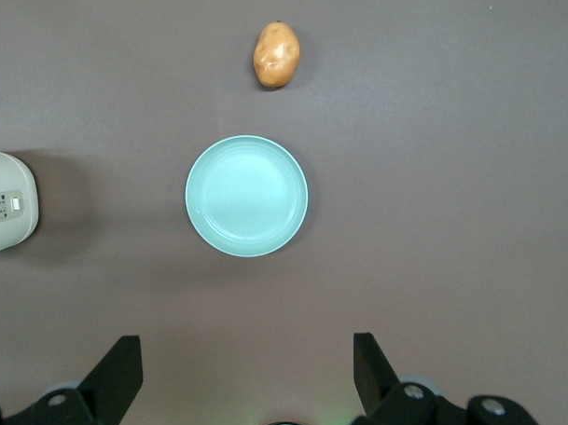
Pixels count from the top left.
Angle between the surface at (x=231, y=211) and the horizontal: 1°
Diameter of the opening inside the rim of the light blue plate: 182 mm
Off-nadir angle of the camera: 10°
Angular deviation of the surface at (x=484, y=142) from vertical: 90°
